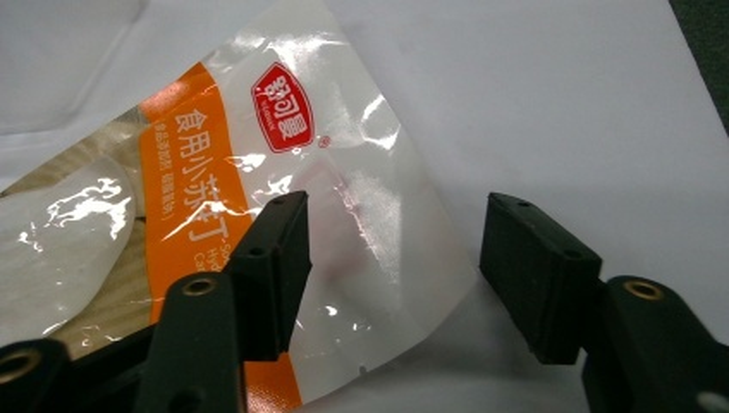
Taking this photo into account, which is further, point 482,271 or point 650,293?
point 482,271

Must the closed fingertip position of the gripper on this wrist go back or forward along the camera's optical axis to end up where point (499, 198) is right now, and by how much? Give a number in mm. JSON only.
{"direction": "back", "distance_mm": 19}

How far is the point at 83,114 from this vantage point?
0.214 meters

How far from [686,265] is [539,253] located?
59 millimetres

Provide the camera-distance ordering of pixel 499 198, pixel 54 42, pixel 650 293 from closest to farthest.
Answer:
pixel 650 293
pixel 499 198
pixel 54 42

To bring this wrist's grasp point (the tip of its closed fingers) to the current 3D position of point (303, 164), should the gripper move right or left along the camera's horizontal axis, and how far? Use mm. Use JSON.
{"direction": "left", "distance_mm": 32}

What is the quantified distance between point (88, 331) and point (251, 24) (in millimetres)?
145

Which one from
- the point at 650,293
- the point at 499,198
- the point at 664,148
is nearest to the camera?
the point at 650,293

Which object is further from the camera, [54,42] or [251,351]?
[54,42]

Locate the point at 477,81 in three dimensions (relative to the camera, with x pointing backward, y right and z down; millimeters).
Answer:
(-149, 45, -50)

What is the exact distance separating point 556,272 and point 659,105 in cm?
9.4

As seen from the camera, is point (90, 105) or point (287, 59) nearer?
point (287, 59)

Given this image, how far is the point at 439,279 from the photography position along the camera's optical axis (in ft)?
0.381

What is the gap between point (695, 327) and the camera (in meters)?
0.057

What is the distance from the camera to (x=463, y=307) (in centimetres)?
11.2

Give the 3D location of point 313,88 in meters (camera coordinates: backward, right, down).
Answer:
(-0.156, -0.021, -0.049)

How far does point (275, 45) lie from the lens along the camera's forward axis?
169 millimetres

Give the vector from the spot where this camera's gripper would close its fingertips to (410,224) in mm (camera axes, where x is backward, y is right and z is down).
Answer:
(-13, 7, 0)

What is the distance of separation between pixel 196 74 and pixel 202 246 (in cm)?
8.6

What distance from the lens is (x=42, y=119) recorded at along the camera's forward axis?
20.7 cm

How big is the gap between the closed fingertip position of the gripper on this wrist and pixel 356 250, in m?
0.018

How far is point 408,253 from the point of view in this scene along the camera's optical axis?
0.121m

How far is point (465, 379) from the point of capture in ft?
0.337

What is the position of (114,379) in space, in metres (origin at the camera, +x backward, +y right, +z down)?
(-0.063, -0.042, 0.029)

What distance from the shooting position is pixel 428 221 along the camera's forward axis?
0.125 metres

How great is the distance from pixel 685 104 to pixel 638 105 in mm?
13

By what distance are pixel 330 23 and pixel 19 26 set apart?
0.155 metres
